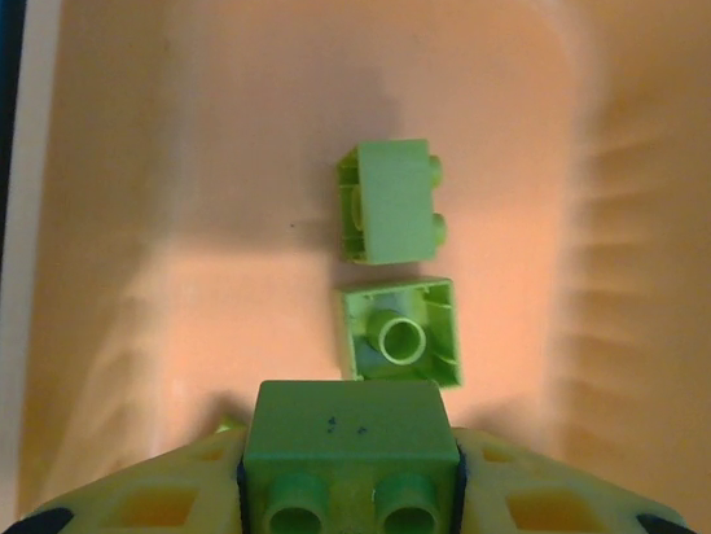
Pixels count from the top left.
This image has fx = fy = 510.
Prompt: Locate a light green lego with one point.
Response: column 351, row 433

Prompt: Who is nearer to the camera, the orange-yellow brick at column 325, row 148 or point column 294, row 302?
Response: I can't spot any orange-yellow brick.

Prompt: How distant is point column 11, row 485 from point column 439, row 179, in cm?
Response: It comes to 11.6 cm.

